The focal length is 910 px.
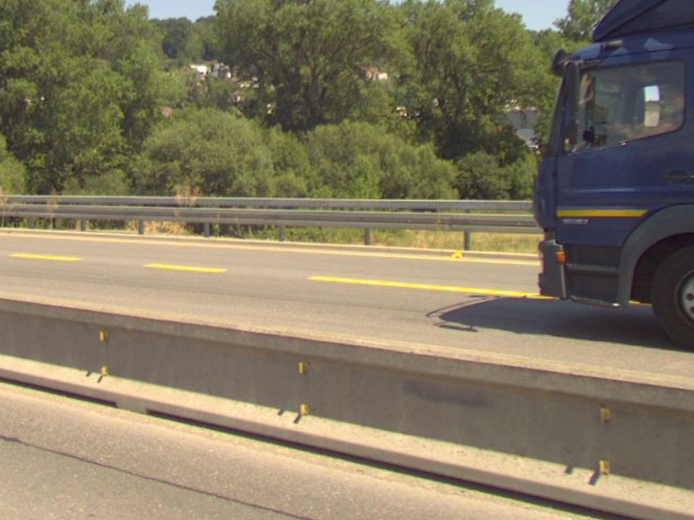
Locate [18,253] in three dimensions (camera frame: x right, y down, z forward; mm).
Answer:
(-5963, -73, 15822)

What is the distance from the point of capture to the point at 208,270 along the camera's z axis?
519 inches

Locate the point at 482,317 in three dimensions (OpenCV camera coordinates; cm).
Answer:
(124, 52, 930)

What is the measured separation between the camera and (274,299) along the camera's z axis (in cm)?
1033

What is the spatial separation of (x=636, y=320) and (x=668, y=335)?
527 mm

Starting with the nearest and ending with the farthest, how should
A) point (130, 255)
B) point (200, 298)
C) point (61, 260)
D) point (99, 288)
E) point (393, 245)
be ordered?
point (200, 298) < point (99, 288) < point (61, 260) < point (130, 255) < point (393, 245)

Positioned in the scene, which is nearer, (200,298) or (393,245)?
(200,298)

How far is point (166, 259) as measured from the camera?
14.9 meters

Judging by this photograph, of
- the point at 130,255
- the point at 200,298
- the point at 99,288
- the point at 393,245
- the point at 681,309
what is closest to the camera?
the point at 681,309

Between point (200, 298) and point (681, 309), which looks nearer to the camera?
point (681, 309)

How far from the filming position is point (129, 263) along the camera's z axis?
14049 millimetres

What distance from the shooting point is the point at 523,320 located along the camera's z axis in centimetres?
904

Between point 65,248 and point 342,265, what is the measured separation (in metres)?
5.95

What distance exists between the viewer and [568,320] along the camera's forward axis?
920 cm

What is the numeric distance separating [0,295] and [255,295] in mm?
2989

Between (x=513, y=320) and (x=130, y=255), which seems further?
(x=130, y=255)

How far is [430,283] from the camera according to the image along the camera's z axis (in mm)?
11996

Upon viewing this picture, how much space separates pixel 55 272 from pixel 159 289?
2.36 meters

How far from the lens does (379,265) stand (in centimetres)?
1431

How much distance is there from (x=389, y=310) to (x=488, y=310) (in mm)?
955

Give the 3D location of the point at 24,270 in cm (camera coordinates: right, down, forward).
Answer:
(-476, 20, 1288)

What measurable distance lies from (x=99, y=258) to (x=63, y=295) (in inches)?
187

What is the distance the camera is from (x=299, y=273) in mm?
13184
